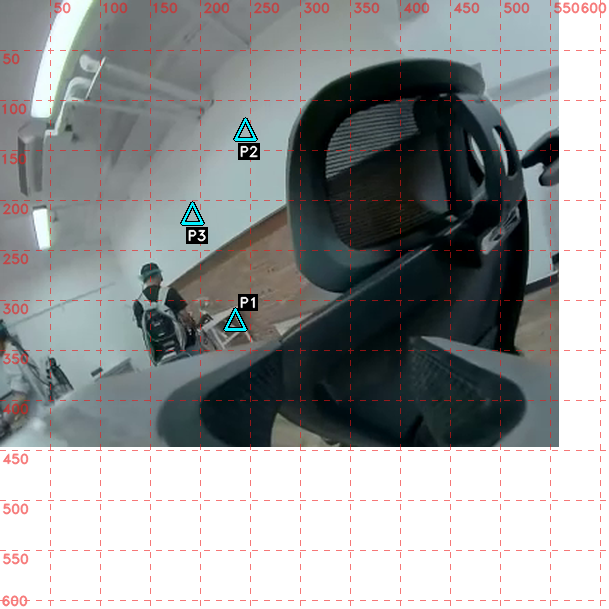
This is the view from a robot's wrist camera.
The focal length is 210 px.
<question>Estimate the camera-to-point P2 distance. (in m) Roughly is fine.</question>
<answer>1.9</answer>
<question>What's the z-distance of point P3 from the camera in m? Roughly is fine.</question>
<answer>2.4</answer>
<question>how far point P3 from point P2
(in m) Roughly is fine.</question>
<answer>1.2</answer>
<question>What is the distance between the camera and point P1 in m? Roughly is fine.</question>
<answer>2.3</answer>
